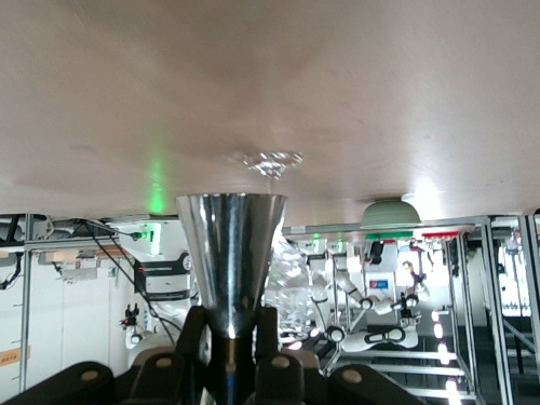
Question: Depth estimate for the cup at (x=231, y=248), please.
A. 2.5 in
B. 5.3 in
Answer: B

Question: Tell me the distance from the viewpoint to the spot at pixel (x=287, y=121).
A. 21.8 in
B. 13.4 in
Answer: B

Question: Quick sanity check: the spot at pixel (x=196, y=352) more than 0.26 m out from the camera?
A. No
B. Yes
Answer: A

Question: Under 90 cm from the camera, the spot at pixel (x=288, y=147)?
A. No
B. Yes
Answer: B

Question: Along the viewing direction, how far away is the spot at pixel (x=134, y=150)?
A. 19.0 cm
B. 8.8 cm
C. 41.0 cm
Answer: C

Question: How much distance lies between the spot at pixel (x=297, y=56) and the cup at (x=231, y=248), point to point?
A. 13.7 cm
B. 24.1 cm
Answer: A

